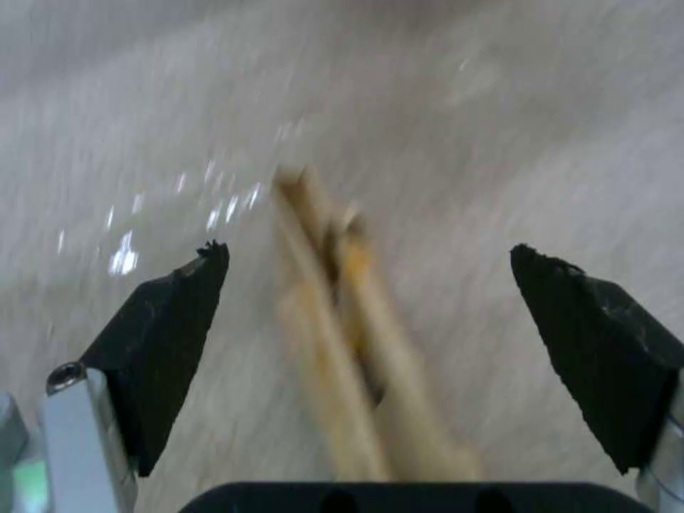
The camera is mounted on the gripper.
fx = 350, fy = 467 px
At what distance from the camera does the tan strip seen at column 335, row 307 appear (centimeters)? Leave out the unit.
15.4
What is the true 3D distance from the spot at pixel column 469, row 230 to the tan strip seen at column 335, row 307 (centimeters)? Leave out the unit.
10.7
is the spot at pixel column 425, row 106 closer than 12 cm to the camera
No.
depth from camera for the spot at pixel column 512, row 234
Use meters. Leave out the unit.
0.213
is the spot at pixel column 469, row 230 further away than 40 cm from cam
No.
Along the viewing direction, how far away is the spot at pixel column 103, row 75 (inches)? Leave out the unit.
11.3
